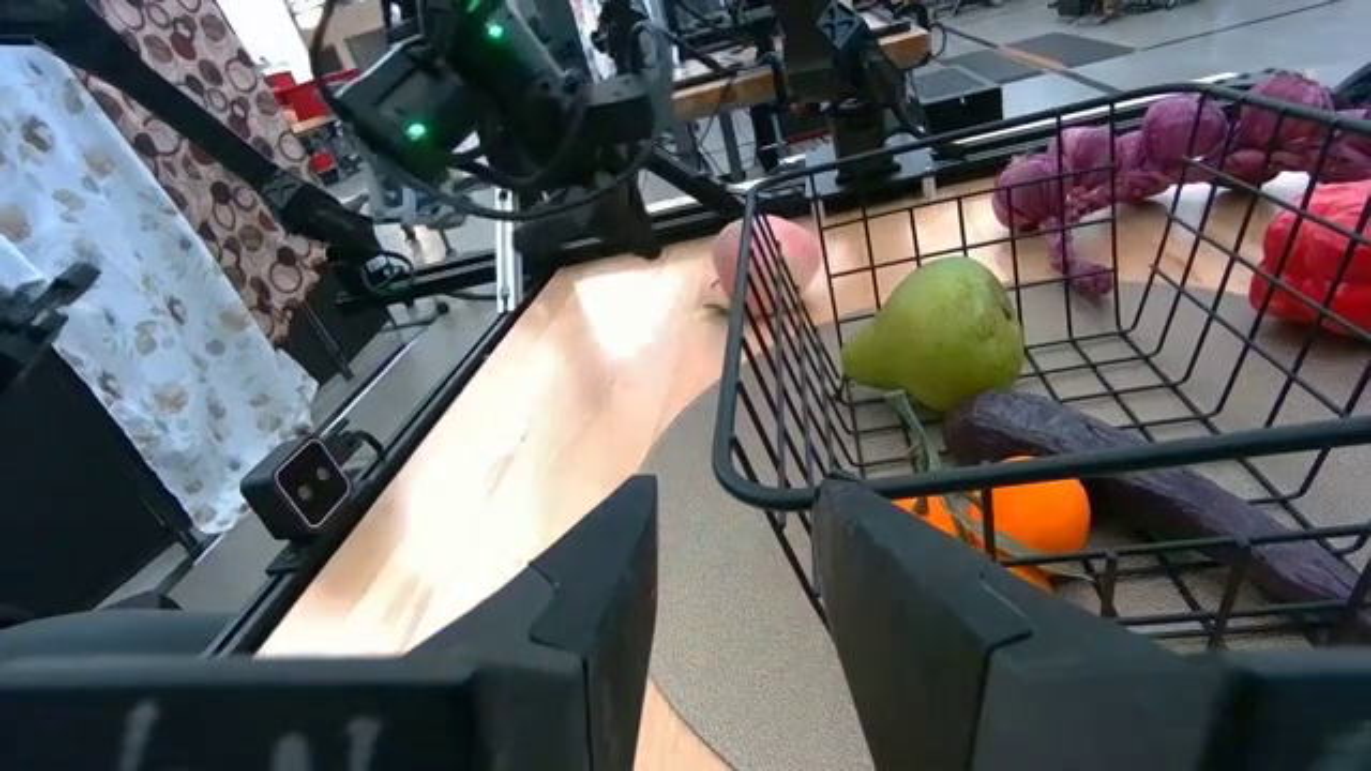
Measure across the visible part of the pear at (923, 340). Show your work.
Actual span ≈ 9.1 cm
Endpoints: (844, 369), (1013, 309)
Apparent span = sqrt((1013 - 844)^2 + (369 - 309)^2) = 179 px
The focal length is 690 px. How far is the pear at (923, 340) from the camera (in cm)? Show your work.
Distance = focal length * actual span / apparent span = 690 * 9.1 / 179 = 35.1 cm
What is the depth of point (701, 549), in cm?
33.3
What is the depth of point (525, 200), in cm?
47.7
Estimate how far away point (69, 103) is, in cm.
198.2
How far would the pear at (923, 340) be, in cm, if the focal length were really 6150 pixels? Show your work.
Distance = focal length * actual span / apparent span = 6150 * 9.1 / 179 = 312.7 cm
